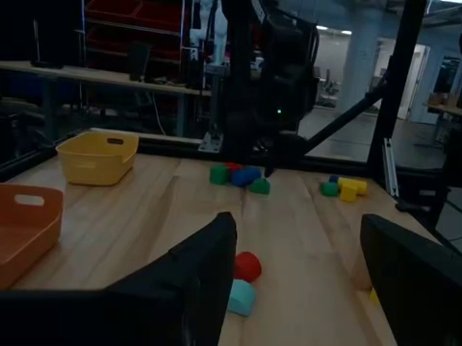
[request] How far ahead of the fingertips is the light blue half-round block at pixel <242, 298>, measured along the gripper's pointing direction in inches?
[reply] 6.2 inches
[request] I want to know the distance between the gripper fingertips and the red cylinder at pixel <248, 270>. Measure in inches.
[reply] 10.7 inches
[request] Left or right: which way must the jaws travel to line up with the light blue half-round block at pixel <242, 298>?
[reply] left
[request] Vertical offset of the light blue half-round block at pixel <242, 298> w.r.t. gripper axis, end-effector frame. Measure in inches.
[reply] 6.6 inches down
